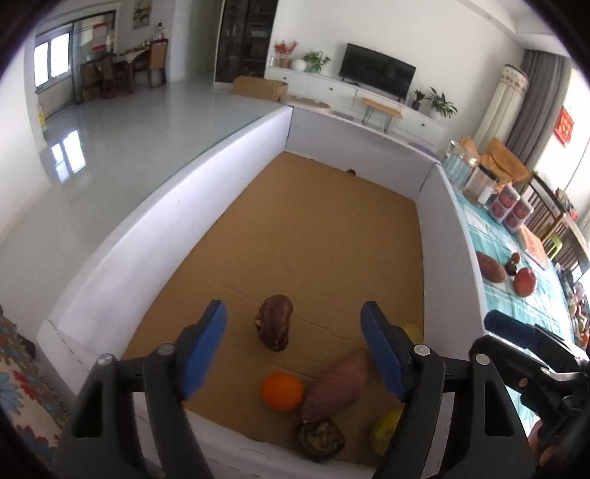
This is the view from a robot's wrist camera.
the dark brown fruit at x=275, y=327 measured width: 1.1 inches
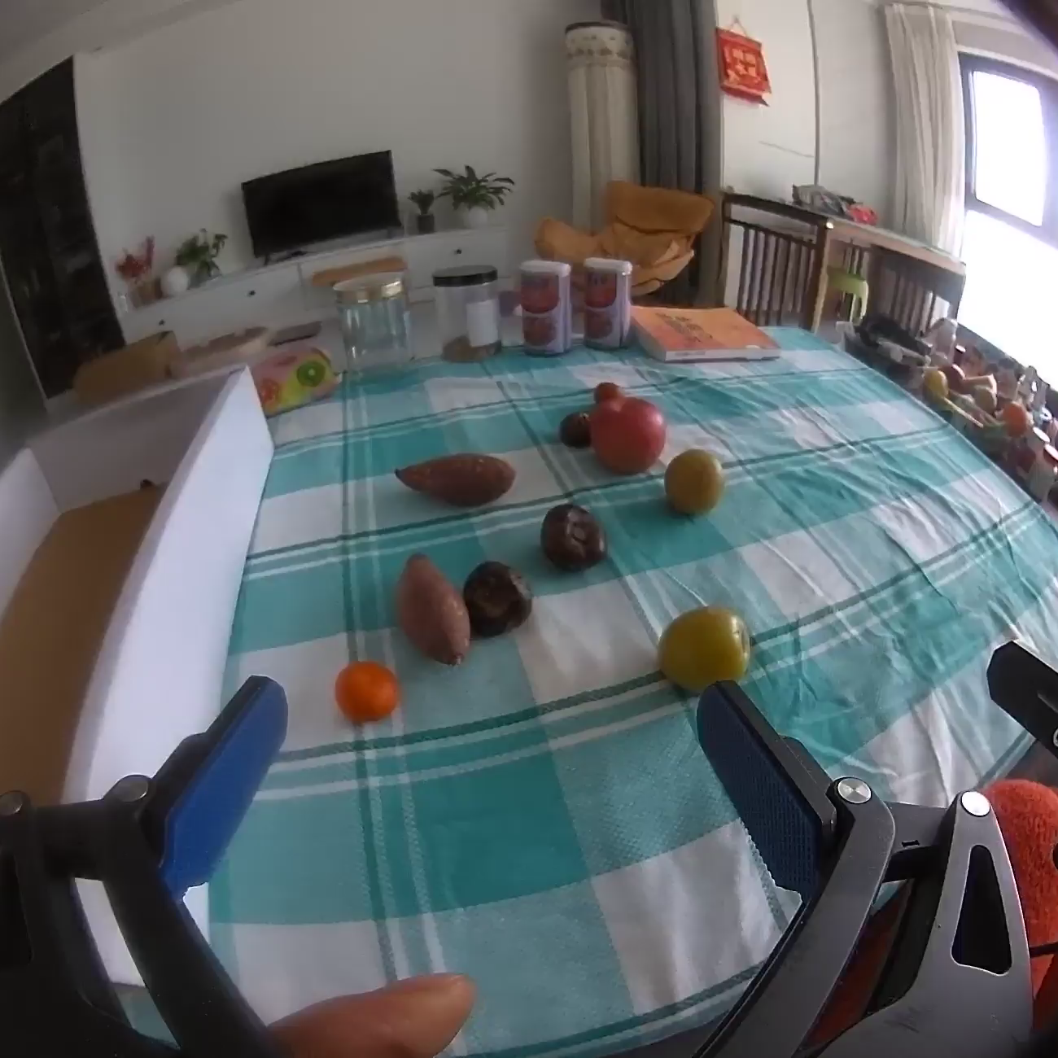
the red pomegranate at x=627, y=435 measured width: 2.7 inches
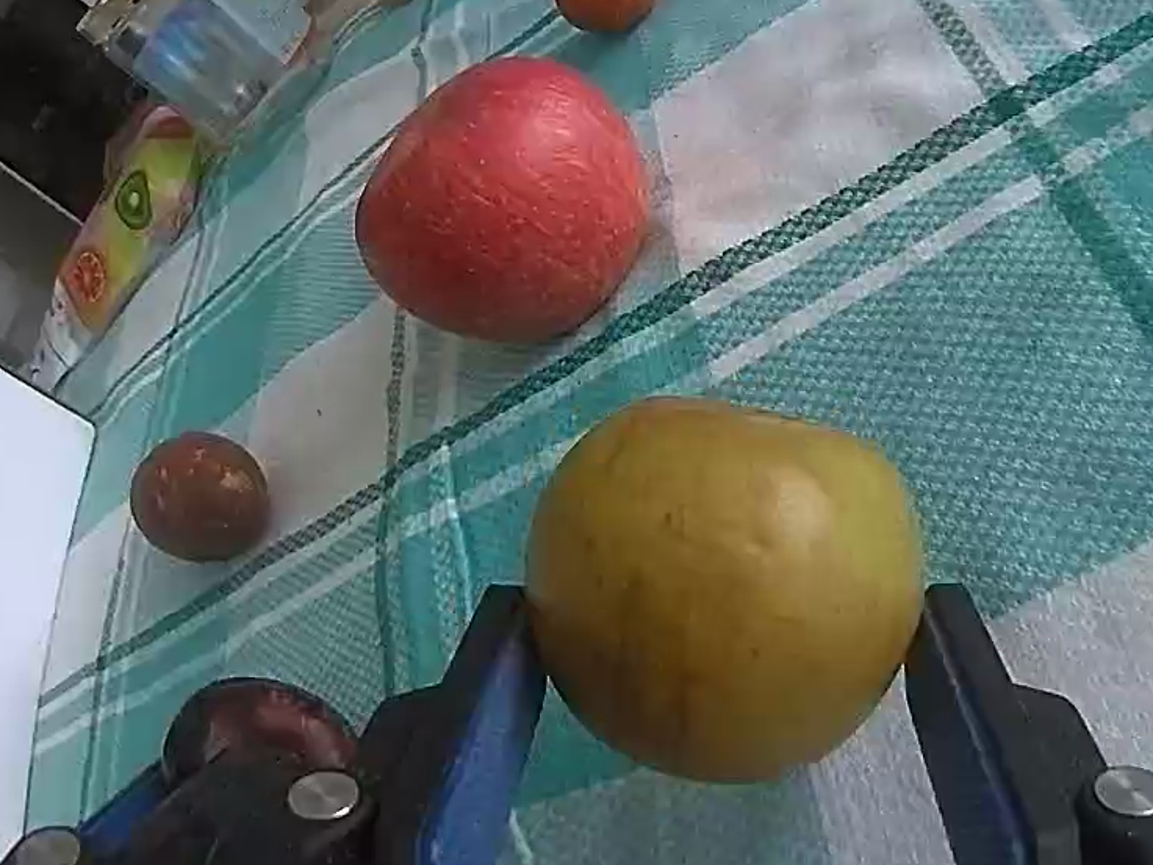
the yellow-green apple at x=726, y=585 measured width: 1.8 inches
